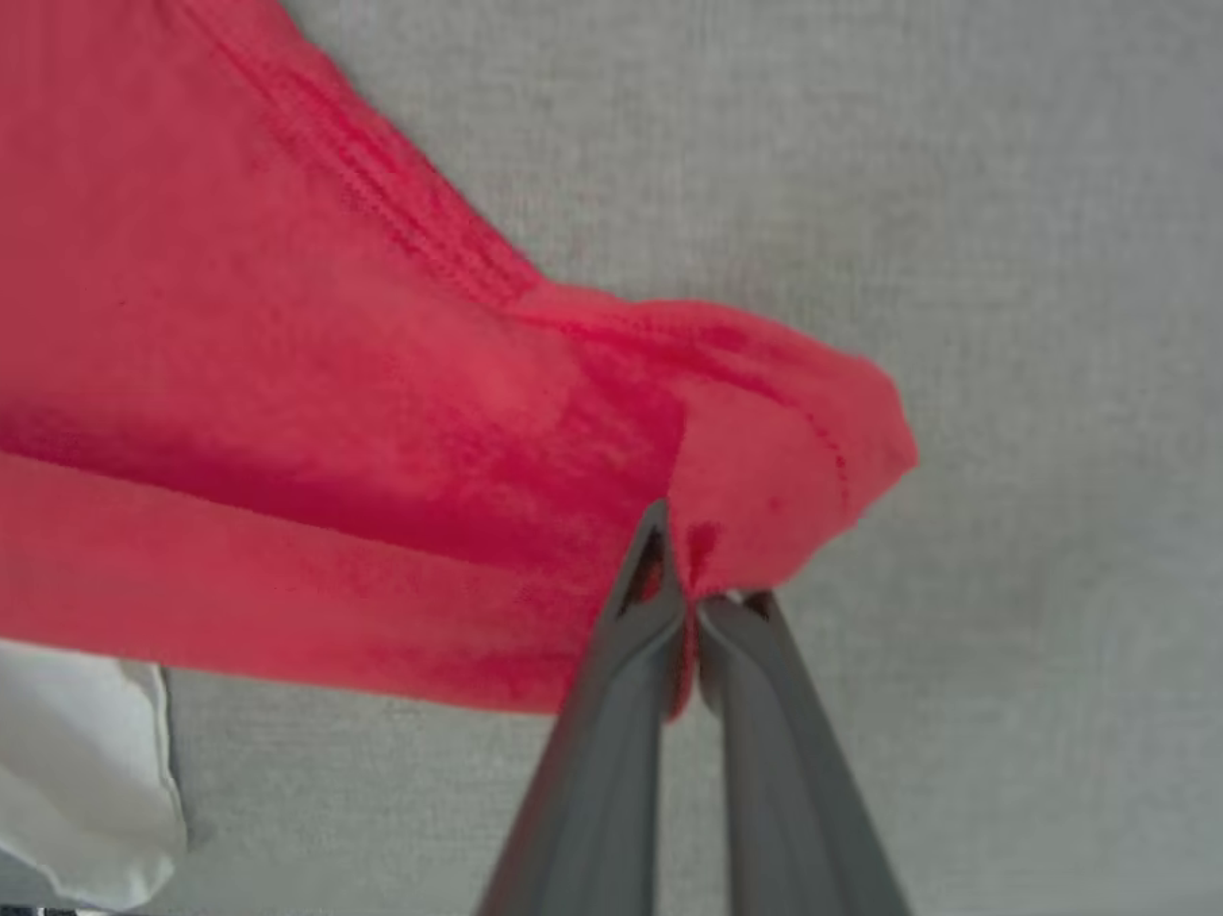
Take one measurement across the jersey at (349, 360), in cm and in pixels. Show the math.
True size ≈ 13.6 cm
Edges: (304, 683), (384, 118)
Size in the image = √((384 − 304)² + (683 − 118)²) = 571 px
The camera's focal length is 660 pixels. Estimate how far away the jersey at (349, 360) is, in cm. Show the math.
Distance from the camera = focal length × true size ÷ size in the image = 660 × 13.6 ÷ 571 = 15.7 cm
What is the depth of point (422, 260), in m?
0.150
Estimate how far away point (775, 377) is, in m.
0.151
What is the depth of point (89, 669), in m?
0.160
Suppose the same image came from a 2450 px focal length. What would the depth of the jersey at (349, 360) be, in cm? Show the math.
Distance from the camera = focal length × true size ÷ size in the image = 2450 × 13.6 ÷ 571 = 58.4 cm
